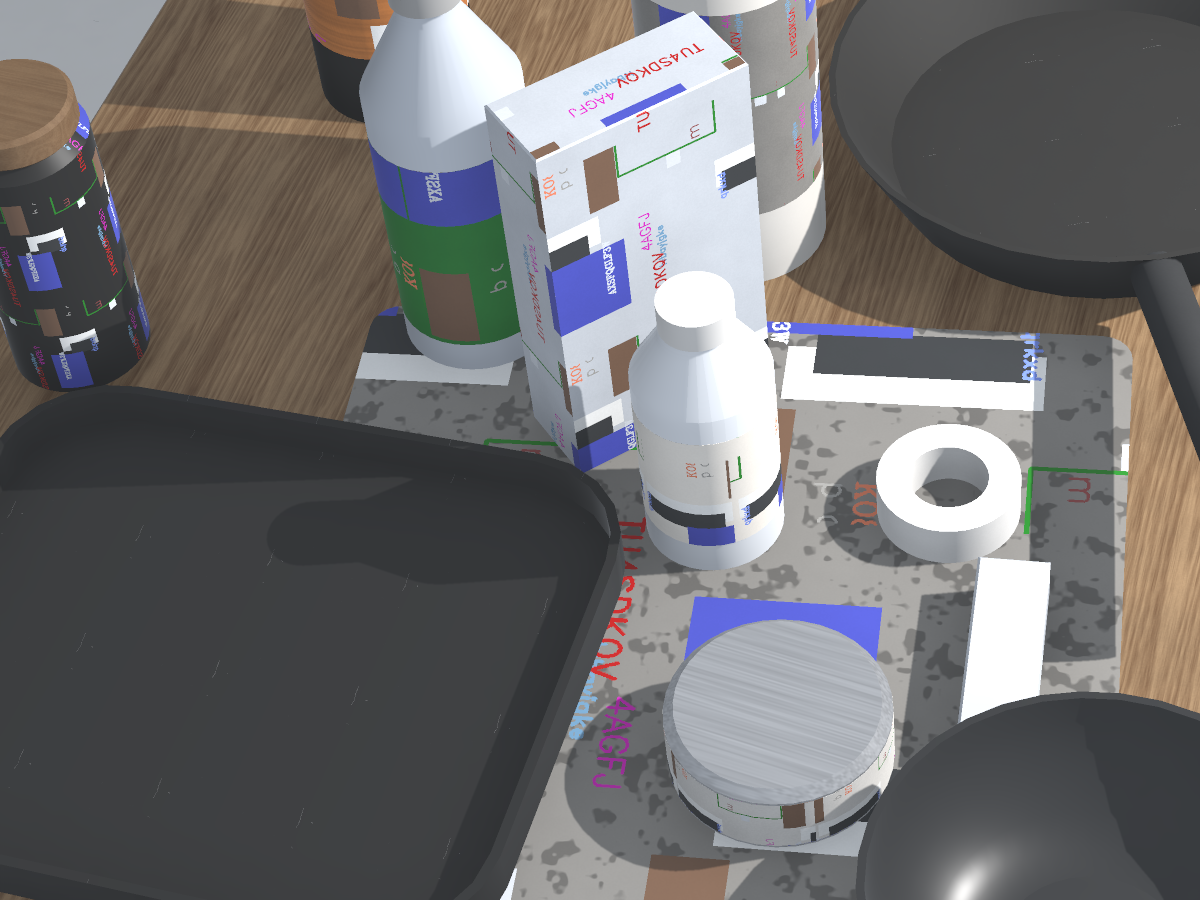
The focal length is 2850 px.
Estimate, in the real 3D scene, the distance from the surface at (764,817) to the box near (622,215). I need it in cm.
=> approximately 23.7 centimetres
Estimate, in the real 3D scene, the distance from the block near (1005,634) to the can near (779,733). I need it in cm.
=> approximately 10.1 centimetres
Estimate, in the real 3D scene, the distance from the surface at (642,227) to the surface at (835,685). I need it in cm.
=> approximately 19.4 centimetres
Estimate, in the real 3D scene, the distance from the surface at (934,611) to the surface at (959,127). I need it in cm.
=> approximately 28.0 centimetres
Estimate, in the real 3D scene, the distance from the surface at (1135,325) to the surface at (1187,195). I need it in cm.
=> approximately 8.0 centimetres
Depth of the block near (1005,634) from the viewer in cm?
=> approximately 107.7 centimetres
